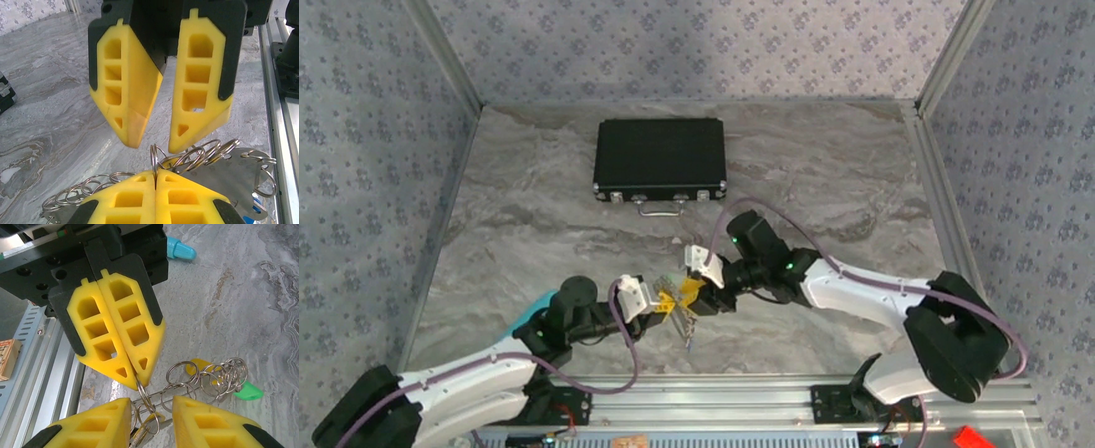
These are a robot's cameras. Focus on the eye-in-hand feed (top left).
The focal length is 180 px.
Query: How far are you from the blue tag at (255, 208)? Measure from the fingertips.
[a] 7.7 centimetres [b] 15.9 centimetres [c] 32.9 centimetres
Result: a
